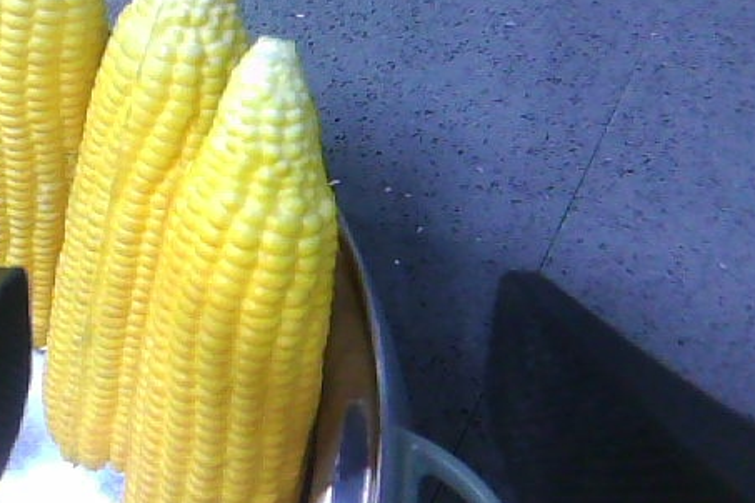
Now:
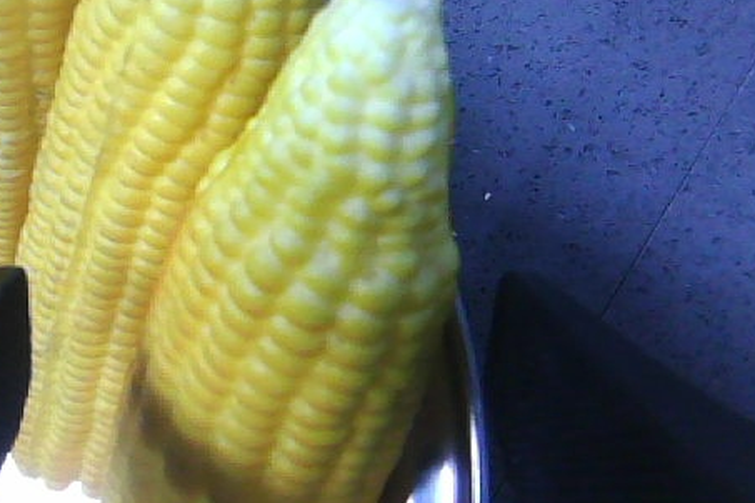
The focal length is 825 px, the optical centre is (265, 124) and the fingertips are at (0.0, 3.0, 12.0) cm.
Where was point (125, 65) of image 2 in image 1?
[127, 121]
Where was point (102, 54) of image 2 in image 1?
[111, 116]
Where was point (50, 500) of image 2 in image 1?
[87, 486]
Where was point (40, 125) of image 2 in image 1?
[69, 177]
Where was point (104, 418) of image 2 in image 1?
[126, 391]
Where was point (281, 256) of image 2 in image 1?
[226, 207]
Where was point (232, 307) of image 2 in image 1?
[202, 244]
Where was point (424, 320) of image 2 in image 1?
[314, 243]
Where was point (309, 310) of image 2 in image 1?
[245, 237]
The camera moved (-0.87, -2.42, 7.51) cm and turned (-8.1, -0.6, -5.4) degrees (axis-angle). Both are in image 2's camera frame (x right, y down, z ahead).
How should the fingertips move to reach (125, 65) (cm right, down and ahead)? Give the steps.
Same point in image 1: (127, 121)
Lens distortion: small
Corrected for the turn = (127, 121) rotated by (8.1, 0.6, 5.4) degrees = (141, -9)
Shift in y = -9 − 65 = -74 px
Pixels from centre = -9 − 124 = -133 px
Depth = (focal length × move down − pixels from centre × move ahead) ÷ shift = (825 × (-2.42) − (-133) × 7.51) ÷ (-74) = (-1996.5 − (-998.83)) ÷ (-74) = -997.67 ÷ (-74) = 13.5 cm
Right of the camera = (x − centre x) × depth ÷ focal length = (125 − 265) × 13.5 ÷ 825 = -2.3 cm
Down from the camera = (y − centre y) × depth ÷ focal length = (65 − 124) × 13.5 ÷ 825 = -1.0 cm
Offset = (right, down, depth) − fingertips = (-2.3, -1.0, 13.5) − (0.0, 3.0, 12.0) = (-2.3, -4.0, 1.5) cm
Would the fingertips close on that exact spot? no
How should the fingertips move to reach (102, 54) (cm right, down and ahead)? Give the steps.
Same point in image 1: (111, 116)
Lens distortion: small
Corrected for the turn = (111, 116) rotated by (8.1, 0.6, 5.4) degrees = (125, -16)
Shift in y = -16 − 54 = -70 px
Pixels from centre = -16 − 124 = -140 px
Depth = (focal length × move down − pixels from centre × move ahead) ÷ shift = (825 × (-2.42) − (-140) × 7.51) ÷ (-70) = (-1996.5 − (-1051.4)) ÷ (-70) = -945.1 ÷ (-70) = 13.5 cm
Right of the camera = (x − centre x) × depth ÷ focal length = (102 − 265) × 13.5 ÷ 825 = -2.7 cm
Down from the camera = (y − centre y) × depth ÷ focal length = (54 − 124) × 13.5 ÷ 825 = -1.1 cm
Offset = (right, down, depth) − fingertips = (-2.7, -1.1, 13.5) − (0.0, 3.0, 12.0) = (-2.7, -4.1, 1.5) cm
Would the fingertips close on that exact spot? no
